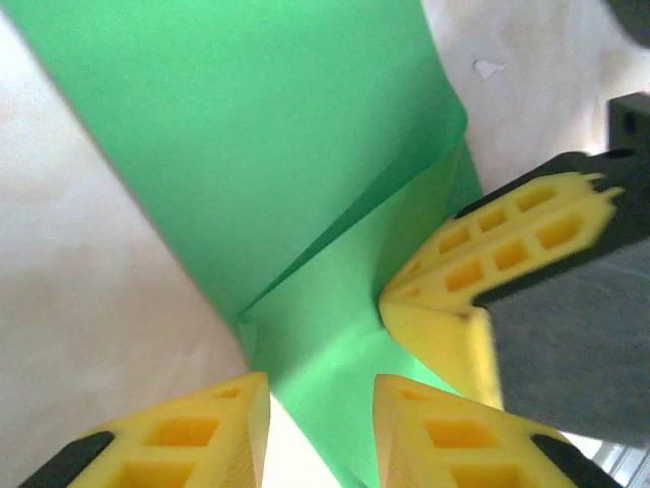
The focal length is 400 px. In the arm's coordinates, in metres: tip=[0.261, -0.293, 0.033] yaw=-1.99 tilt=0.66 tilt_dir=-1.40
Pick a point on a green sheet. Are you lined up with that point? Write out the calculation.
Green sheet: pixel (260, 124)
Where the gripper would land, going straight down: (286, 367)
Gap right in the image ≈ -0.007 m
Gap up in the image ≈ 0.063 m
Image right, in the arm's axes = (cos(yaw), sin(yaw)) = (cos(-1.99), sin(-1.99)) = (-0.407, -0.913)
Image up, in the arm's axes = (-sin(yaw), cos(yaw)) = (0.913, -0.407)
Move = gap right * image right + gap up * image up = -0.007 * (-0.407, -0.913) + 0.063 * (0.913, -0.407) = (0.060, -0.019) m
Goal = tip + move = (0.261, -0.293) + (0.060, -0.019) = (0.321, -0.312) m
Length of the move = sqrt(0.060^2 + (-0.019)^2) = 0.063 m
Lined up (within 0.02 m)? 0.063 >= 0.02, so no
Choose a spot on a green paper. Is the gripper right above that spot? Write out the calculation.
Green paper: pixel (321, 343)
Where the gripper would land, going straight down: (286, 367)
Gap right in the image ≈ 0.011 m
Gap up in the image ≈ 0.005 m
Image right, in the arm's axes = (cos(yaw), sin(yaw)) = (cos(-1.99), sin(-1.99)) = (-0.407, -0.913)
Image up, in the arm's axes = (-sin(yaw), cos(yaw)) = (0.913, -0.407)
Move = gap right * image right + gap up * image up = 0.011 * (-0.407, -0.913) + 0.005 * (0.913, -0.407) = (0.000, -0.012) m
Goal = tip + move = (0.261, -0.293) + (0.000, -0.012) = (0.261, -0.305) m
Length of the move = sqrt(0.000^2 + (-0.012)^2) = 0.012 m
Lined up (within 0.02 m)? 0.012 < 0.02, so yes
